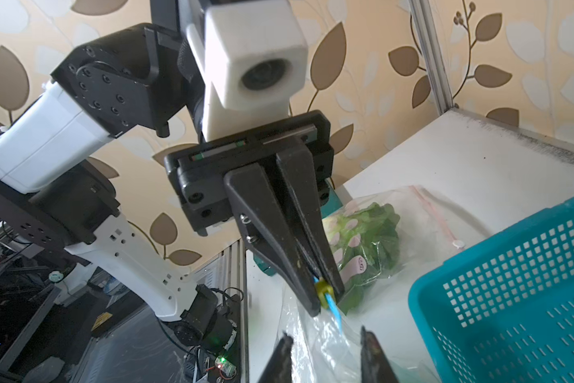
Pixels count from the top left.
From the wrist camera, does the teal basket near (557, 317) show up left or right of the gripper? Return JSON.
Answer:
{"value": "right"}
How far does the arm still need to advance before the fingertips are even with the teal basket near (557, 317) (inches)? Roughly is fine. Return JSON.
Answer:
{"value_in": 7}
